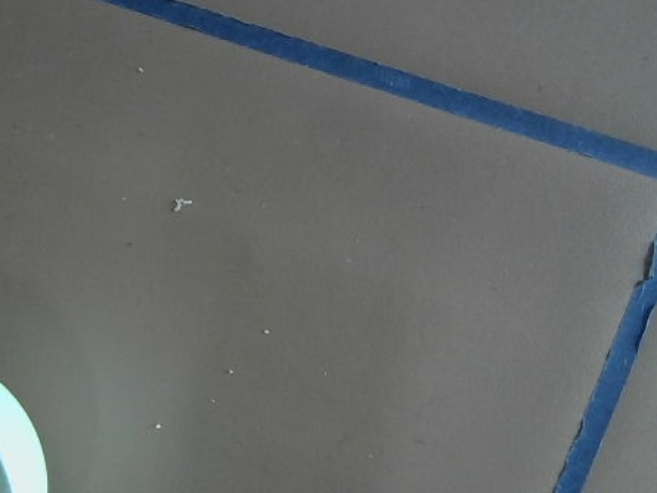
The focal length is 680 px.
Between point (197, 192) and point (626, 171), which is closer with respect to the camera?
point (626, 171)

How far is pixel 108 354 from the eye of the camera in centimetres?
30.4

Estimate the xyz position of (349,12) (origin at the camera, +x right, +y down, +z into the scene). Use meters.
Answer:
(0.008, -0.094, 0.273)

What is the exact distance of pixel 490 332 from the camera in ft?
0.91

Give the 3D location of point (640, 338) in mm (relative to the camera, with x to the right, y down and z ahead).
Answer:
(122, 36, 268)

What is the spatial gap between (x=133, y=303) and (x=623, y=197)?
0.21 metres

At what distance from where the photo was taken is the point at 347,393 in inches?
11.37

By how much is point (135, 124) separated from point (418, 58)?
0.403 feet

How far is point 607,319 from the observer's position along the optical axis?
270mm

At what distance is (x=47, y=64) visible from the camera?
0.29 m

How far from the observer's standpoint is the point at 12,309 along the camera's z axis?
0.31 m

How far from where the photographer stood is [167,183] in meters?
0.29

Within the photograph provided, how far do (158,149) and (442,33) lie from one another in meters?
0.13

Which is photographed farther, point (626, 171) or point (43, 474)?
point (43, 474)

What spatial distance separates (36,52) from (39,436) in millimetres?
173

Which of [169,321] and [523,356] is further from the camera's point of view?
[169,321]

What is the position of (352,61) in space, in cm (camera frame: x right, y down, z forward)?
(1.0, -7.5, 27.5)

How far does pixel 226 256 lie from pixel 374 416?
92mm

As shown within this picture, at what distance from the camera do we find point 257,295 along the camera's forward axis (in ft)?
0.95

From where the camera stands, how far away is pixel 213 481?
302 millimetres

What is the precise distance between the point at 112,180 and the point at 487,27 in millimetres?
169
